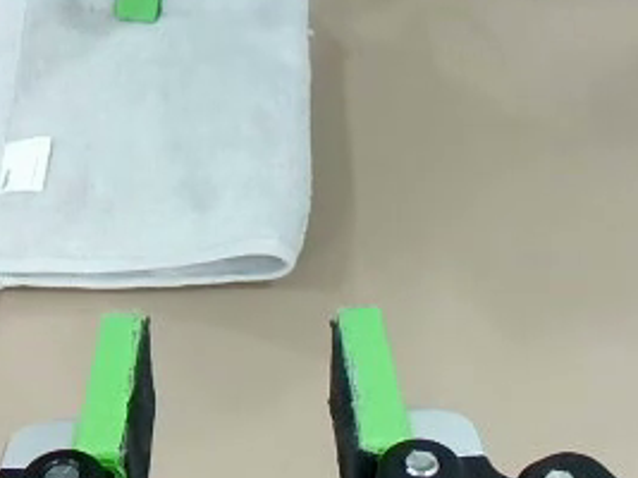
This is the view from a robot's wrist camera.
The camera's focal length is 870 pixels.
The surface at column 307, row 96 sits 43.2 cm from the camera.
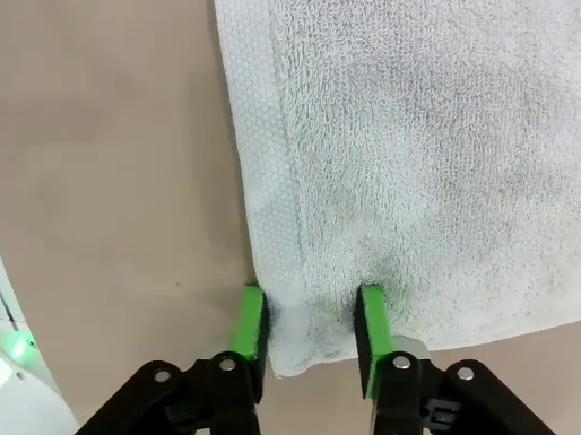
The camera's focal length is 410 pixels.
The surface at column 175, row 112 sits 12.3 cm from the camera.
